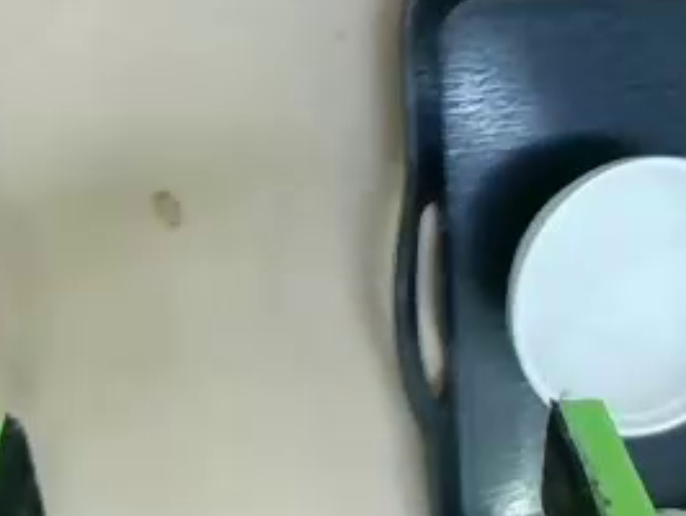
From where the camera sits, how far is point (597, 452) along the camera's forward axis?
0.404 ft

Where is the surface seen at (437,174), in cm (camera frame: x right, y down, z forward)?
(3.8, -3.4, 37.9)

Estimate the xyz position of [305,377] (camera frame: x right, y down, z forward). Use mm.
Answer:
(-16, 51, 399)

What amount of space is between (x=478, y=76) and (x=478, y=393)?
13.9 cm

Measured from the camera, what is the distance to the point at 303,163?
37.7cm

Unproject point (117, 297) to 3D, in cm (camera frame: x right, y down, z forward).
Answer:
(-9.2, 1.7, 37.7)

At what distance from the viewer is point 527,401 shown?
0.414 metres

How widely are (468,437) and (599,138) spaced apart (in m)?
0.145

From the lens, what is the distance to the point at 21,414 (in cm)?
38.2

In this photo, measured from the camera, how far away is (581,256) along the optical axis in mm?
365

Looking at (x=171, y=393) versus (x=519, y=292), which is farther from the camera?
(x=171, y=393)

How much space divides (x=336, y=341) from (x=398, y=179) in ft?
0.242

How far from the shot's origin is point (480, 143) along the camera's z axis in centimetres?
38.4

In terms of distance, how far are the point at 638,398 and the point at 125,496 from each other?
8.80 inches

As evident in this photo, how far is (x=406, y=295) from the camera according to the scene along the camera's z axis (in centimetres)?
35.7

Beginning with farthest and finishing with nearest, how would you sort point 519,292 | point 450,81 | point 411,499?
1. point 411,499
2. point 450,81
3. point 519,292

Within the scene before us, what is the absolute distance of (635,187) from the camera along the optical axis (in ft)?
1.160

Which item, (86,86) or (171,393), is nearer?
(86,86)

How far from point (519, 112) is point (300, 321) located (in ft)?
0.416

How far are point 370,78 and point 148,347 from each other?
14.4 cm

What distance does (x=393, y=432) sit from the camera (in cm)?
41.2

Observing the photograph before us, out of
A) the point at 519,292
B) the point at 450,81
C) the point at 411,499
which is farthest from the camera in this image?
the point at 411,499

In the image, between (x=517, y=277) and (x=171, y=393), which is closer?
(x=517, y=277)
